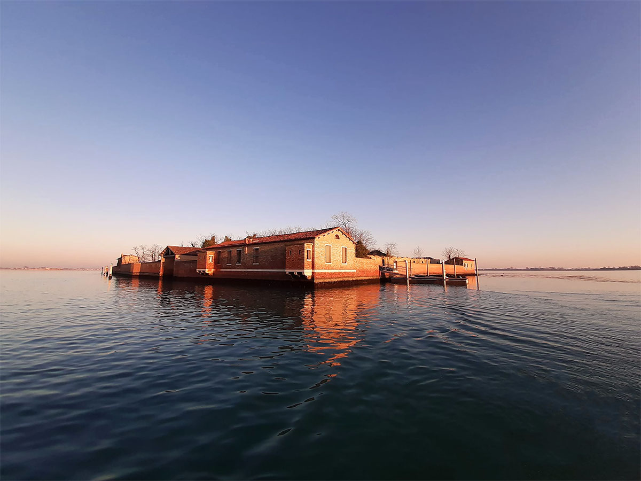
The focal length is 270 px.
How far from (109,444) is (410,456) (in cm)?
439

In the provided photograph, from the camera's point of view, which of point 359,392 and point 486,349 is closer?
point 359,392

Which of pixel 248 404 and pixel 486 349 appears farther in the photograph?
pixel 486 349

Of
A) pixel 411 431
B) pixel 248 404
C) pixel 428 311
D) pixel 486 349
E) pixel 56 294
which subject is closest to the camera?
pixel 411 431

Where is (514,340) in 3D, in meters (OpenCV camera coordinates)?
(7.18, 3.68, 9.98)

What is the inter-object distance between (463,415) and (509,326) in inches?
385

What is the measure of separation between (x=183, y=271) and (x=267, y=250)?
22.4 m

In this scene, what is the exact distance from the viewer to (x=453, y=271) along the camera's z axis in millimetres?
64312

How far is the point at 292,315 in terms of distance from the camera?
14.9m

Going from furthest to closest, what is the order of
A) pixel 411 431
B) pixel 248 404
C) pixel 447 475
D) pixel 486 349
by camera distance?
pixel 486 349 → pixel 248 404 → pixel 411 431 → pixel 447 475

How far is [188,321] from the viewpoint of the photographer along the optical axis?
43.9ft

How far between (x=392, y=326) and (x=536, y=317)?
906 cm

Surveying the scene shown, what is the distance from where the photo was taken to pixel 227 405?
5180 mm

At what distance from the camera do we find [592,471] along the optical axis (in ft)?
11.6

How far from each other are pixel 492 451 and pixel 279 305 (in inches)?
626

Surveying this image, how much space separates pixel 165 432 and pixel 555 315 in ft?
64.0

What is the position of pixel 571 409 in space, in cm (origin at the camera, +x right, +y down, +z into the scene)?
(468, 316, 504)

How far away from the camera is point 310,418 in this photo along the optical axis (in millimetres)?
4695

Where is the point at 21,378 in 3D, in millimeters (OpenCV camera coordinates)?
(-7134, 3296, 6449)

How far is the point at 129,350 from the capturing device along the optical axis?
8.66m

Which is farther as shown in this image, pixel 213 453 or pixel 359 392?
pixel 359 392

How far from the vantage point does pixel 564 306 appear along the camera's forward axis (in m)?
19.0

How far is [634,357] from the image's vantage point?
8250mm
